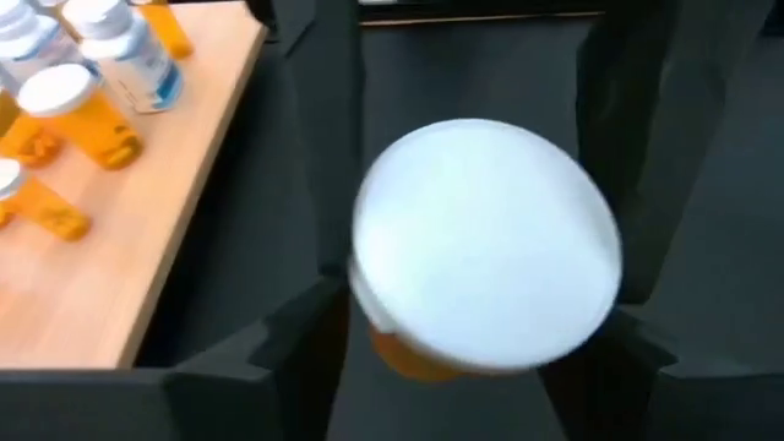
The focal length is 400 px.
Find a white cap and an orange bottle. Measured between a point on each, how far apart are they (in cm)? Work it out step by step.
White cap: at (485, 271), depth ~ 6.0 cm
Orange bottle: at (31, 201), depth ~ 23.9 cm
Offset in the image plane ~ 23.6 cm
Depth offset = 23.9 - 6.0 = 17.9 cm
Distance = sqrt(offset in the image plane**2 + depth offset**2) = sqrt(23.6**2 + 17.9**2) = 29.6 cm
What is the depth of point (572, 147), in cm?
33.1
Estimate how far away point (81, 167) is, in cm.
31.0
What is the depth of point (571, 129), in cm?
34.0
